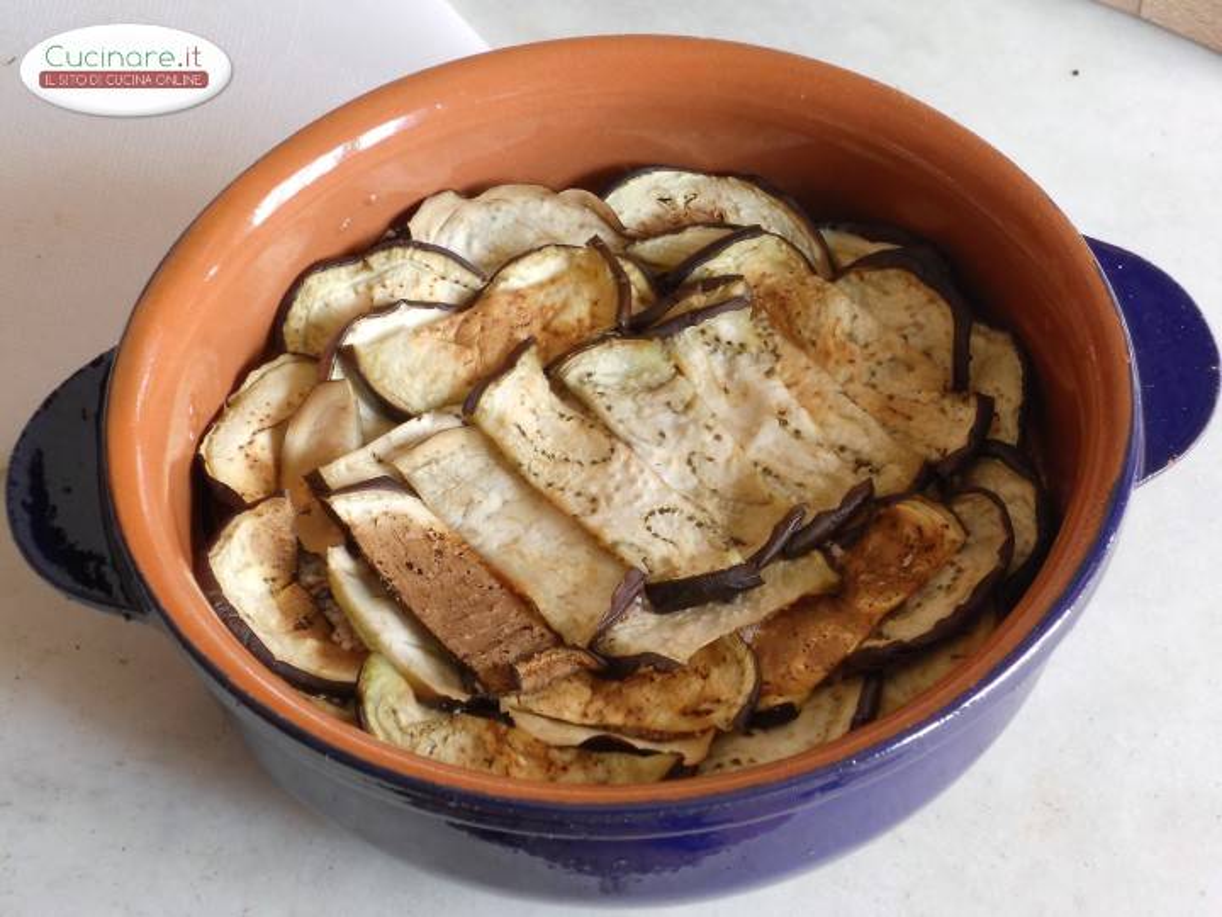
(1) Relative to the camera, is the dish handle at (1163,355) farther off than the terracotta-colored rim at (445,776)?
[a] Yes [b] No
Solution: [a]
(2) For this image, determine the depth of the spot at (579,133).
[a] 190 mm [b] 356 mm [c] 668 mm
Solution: [c]
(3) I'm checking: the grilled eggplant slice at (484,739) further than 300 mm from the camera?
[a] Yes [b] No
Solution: [a]
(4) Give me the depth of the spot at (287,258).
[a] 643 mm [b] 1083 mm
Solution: [a]
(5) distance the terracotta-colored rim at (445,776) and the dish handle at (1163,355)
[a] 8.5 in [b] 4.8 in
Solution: [a]
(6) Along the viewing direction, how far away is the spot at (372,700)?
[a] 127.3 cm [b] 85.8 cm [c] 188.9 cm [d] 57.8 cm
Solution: [d]
